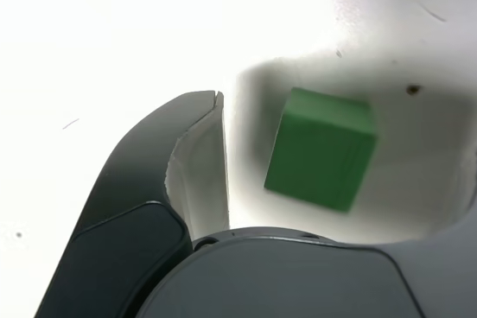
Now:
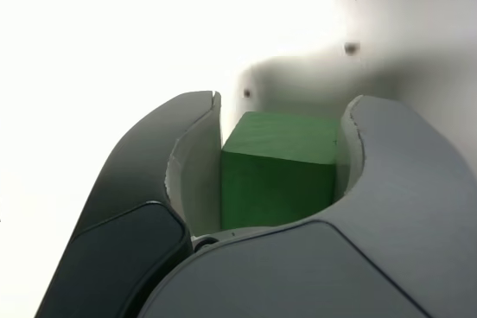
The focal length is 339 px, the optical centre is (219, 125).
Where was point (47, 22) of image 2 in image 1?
[88, 42]
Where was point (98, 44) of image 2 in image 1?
[140, 67]
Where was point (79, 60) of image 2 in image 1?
[119, 82]
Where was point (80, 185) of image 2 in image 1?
hidden
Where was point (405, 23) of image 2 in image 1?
[475, 67]
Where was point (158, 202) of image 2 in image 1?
on the gripper
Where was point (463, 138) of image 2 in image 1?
out of view
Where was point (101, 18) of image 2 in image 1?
[146, 41]
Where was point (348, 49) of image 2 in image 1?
[410, 89]
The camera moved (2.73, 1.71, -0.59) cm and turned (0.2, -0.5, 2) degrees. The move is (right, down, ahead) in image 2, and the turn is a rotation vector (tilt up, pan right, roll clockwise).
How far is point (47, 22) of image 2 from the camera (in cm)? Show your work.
Same point in image 1: (88, 42)
Lens distortion: small
Corrected for the turn = (88, 42) rotated by (-0.2, 0.5, -2) degrees = (89, 48)
Disparity in x = 89 - 47 = 42 px
Pixels from centre = 89 - 219 = -130 px
Depth = (focal length × move right - pixels from centre × move ahead) / disparity = (339 × 2.73 - (-130) × (-0.59)) / 42 = (925.47 - 76.7) / 42 = 848.77 / 42 = 20.2 cm
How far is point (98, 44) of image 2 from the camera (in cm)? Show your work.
Same point in image 1: (140, 67)
Lens distortion: small
Corrected for the turn = (140, 67) rotated by (-0.2, 0.5, -2) degrees = (141, 71)
Disparity in x = 141 - 98 = 43 px
Pixels from centre = 141 - 219 = -78 px
Depth = (focal length × move right - pixels from centre × move ahead) / disparity = (339 × 2.73 - (-78) × (-0.59)) / 43 = (925.47 - 46.02) / 43 = 879.45 / 43 = 20.5 cm
